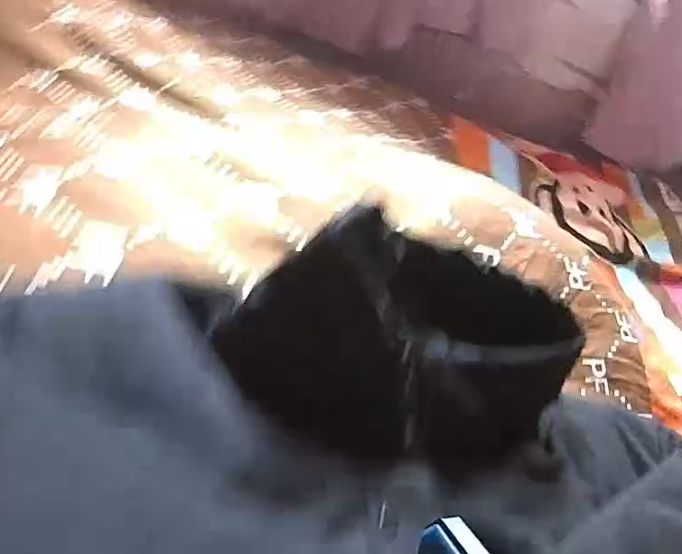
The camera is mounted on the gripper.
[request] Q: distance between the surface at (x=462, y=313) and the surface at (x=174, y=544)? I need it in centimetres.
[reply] ~23.5 centimetres.
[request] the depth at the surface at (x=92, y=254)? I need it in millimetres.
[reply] ~291 millimetres.
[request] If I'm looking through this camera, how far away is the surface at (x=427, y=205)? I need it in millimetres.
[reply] ~485 millimetres.
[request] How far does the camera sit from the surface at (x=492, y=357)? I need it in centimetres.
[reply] ~33.0 centimetres.
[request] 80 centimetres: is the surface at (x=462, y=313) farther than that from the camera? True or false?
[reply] False.
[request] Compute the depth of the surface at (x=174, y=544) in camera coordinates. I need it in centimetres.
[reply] ~18.0 centimetres.
